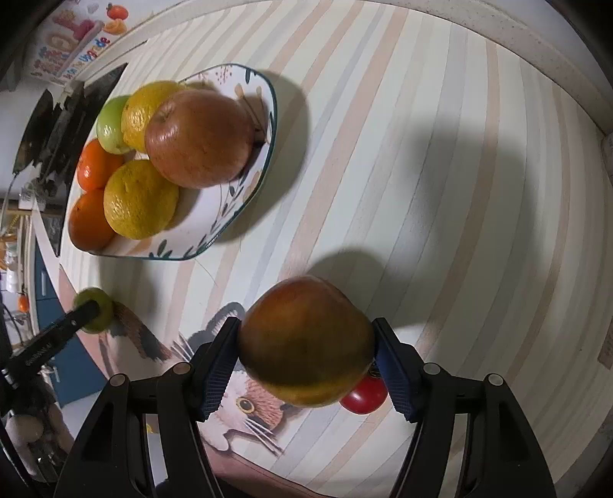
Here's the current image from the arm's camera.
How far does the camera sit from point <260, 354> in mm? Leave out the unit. 87
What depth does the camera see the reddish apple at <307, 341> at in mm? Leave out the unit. 82
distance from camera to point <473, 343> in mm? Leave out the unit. 118
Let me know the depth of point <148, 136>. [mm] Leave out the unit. 96
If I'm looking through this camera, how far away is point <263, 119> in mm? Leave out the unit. 130
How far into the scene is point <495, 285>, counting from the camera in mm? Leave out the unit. 115
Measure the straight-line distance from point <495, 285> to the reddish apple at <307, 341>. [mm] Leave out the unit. 126
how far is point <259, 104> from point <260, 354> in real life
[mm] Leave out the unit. 149
